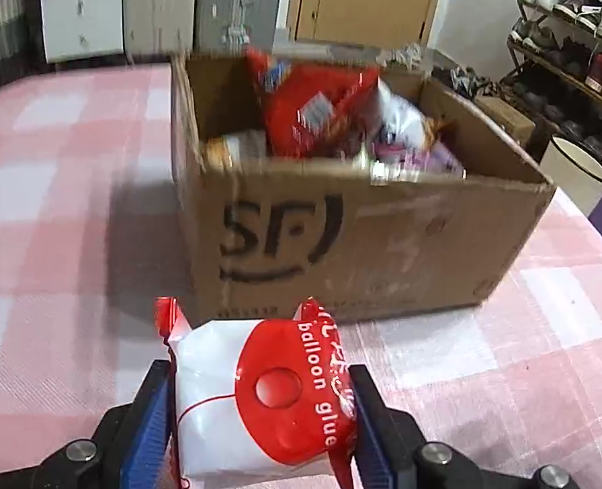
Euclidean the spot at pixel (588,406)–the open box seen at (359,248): 27.2 centimetres
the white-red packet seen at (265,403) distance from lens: 10.1 centimetres
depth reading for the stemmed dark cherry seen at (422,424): no stemmed dark cherry visible
